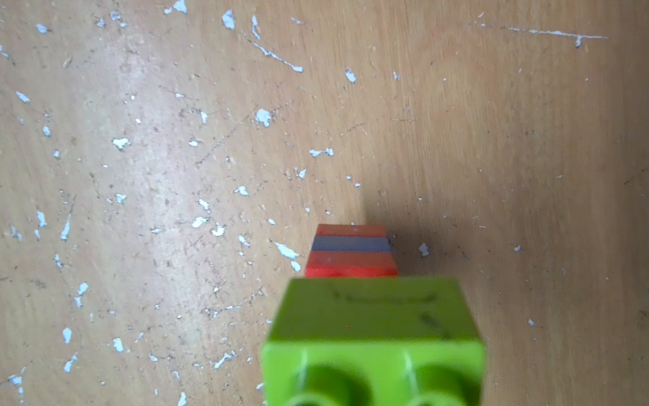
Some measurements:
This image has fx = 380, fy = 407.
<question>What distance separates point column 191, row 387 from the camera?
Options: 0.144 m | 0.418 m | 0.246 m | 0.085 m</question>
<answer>0.246 m</answer>
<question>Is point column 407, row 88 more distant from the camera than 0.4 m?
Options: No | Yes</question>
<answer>No</answer>
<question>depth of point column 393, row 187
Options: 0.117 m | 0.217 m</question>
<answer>0.217 m</answer>
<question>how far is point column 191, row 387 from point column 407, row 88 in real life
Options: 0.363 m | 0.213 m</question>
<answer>0.213 m</answer>
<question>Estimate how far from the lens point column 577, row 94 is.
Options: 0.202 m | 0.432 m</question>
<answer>0.202 m</answer>
